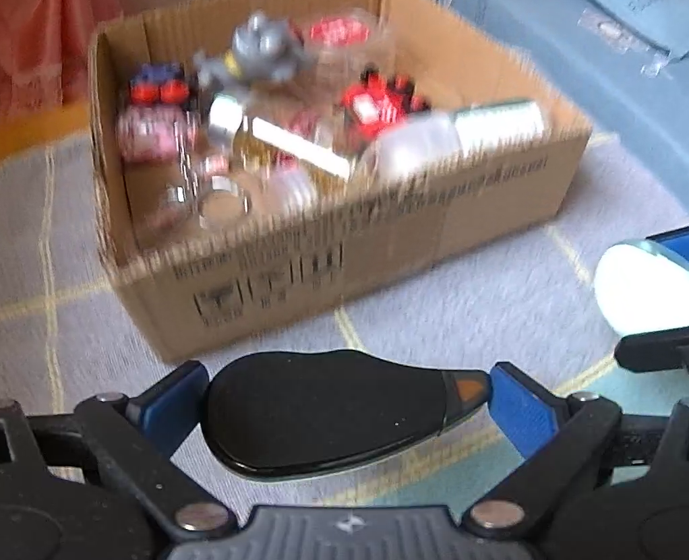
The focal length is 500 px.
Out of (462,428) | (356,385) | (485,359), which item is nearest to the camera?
(356,385)

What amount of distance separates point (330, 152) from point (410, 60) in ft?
0.62

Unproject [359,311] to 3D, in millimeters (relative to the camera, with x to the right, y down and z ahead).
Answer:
(8, 17, 264)

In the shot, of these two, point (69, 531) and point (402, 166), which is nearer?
point (69, 531)

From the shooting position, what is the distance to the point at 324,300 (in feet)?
0.82

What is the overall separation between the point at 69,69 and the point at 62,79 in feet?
0.07

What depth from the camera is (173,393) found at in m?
0.12

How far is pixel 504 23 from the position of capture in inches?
31.34

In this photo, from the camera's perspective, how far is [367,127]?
11.07 inches

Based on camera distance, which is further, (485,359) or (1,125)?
(1,125)

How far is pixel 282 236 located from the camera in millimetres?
199

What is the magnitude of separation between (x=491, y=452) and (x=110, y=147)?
0.831 ft

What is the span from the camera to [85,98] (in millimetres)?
667

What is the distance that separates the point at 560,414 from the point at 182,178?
248 mm

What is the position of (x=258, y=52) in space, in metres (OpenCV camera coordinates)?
(-0.055, -0.144, 0.294)

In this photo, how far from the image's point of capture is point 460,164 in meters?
0.22

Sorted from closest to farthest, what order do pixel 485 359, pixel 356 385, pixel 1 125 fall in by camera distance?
1. pixel 356 385
2. pixel 485 359
3. pixel 1 125

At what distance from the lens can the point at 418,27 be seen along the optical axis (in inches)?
14.44

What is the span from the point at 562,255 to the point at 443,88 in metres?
0.16

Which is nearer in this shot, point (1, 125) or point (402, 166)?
point (402, 166)

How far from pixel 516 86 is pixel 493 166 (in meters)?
0.10

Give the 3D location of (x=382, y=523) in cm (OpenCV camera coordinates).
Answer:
(0.5, 3.1, 5.9)

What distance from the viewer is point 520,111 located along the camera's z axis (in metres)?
0.25
